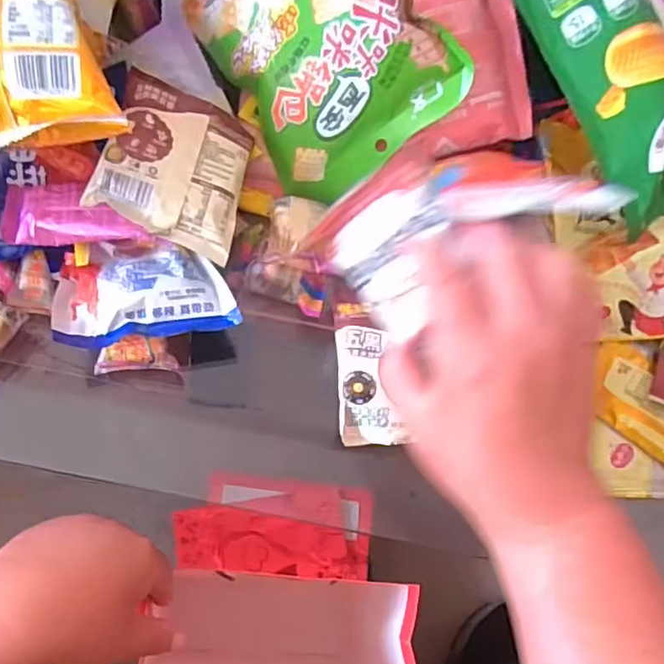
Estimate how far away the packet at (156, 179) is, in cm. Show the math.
Opposite edges: (99, 158), (236, 220)
Actual size: about 9.1 cm
Size in pixels = sqrt((236 - 99)^2 + (220 - 158)^2) = 150 px
Focal length: about 590 px
Depth = focal length * actual size / size in pixels = 590 * 9.1 / 150 = 35.8 cm
